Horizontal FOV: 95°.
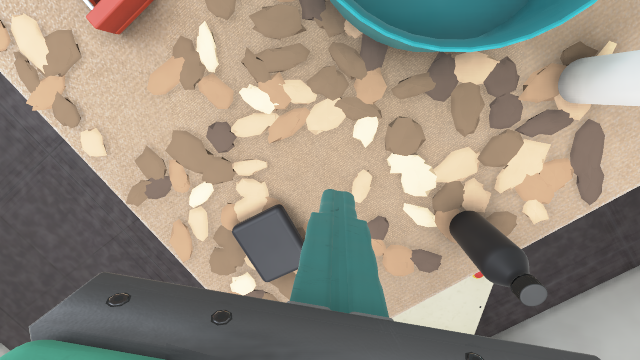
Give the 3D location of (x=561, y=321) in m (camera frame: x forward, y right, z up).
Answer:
(1.301, 1.066, -0.624)

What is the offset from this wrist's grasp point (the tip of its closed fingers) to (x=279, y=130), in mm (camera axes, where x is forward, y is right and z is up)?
(260, -76, 97)

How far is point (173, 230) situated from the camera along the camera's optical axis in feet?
1.739

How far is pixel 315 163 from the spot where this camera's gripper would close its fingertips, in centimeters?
28.0

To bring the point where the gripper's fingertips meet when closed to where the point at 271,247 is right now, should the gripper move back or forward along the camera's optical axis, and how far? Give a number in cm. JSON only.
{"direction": "forward", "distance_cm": 29.3}

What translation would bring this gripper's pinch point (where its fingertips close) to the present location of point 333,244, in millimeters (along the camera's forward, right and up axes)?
(-77, -5, -10)

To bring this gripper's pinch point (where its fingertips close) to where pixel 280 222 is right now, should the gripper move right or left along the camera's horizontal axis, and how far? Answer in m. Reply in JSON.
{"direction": "left", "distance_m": 0.076}

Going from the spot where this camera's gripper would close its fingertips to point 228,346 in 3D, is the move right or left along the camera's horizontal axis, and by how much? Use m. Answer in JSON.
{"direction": "left", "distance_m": 0.030}

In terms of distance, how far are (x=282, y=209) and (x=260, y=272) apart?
123 mm

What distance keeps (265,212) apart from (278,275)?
0.385ft

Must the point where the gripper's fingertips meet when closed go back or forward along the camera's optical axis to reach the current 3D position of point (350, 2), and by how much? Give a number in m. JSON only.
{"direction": "forward", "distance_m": 0.095}

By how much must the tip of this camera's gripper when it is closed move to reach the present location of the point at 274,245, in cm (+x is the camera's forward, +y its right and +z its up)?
(29.1, -8.8, -9.2)

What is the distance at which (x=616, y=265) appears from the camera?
1296 millimetres

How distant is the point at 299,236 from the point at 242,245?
9.8cm

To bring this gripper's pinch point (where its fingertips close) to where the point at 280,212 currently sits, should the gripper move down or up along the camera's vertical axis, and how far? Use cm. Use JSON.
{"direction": "down", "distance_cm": 3.5}

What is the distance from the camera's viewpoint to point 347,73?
1.438 ft

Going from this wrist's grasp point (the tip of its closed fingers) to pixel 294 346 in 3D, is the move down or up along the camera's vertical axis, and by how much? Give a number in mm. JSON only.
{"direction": "down", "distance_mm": 17}

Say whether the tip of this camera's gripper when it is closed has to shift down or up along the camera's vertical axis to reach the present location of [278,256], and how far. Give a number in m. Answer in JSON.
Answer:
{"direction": "down", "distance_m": 0.112}

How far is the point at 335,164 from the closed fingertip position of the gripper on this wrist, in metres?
0.278

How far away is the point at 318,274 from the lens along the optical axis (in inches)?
4.18
